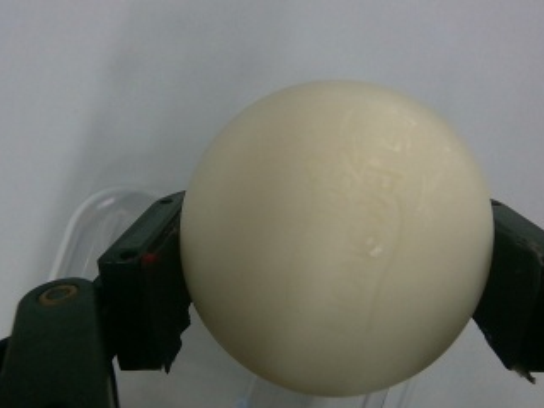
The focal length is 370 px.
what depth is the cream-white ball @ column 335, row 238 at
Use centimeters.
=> 6.6cm
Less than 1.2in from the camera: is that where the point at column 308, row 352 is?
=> no
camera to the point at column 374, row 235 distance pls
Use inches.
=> 2.6in
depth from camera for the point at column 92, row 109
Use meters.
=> 0.161m
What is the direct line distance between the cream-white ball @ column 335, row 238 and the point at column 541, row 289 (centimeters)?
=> 3.9cm
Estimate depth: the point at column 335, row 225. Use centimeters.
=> 6.6cm
